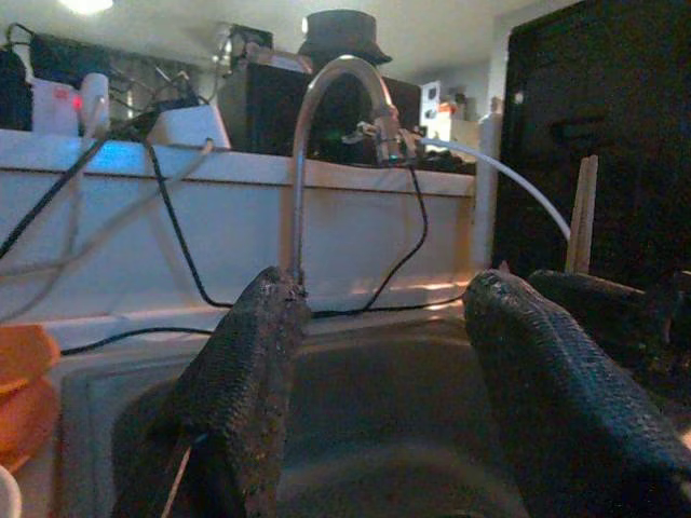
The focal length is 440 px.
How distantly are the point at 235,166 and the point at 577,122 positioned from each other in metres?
0.437

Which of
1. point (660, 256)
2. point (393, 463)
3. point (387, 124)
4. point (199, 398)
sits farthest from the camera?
point (393, 463)

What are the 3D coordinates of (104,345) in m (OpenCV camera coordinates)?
(-0.273, 0.097, 0.494)

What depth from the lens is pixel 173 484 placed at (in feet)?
0.178

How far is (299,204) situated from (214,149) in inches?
4.72

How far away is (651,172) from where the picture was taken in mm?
495

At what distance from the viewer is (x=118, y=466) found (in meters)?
0.309

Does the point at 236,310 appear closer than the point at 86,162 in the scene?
Yes

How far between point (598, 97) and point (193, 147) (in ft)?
1.608

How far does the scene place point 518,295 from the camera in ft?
0.275

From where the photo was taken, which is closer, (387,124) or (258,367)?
(258,367)

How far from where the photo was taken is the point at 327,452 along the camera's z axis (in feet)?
1.836

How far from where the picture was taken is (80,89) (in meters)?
0.478

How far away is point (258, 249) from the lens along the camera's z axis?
57.2 centimetres

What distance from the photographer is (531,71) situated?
617 millimetres

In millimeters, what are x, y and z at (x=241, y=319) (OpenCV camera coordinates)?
(-19, 11, 78)

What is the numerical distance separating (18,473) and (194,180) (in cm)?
32.6

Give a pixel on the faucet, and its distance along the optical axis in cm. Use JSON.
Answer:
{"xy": [309, 101], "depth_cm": 50.4}
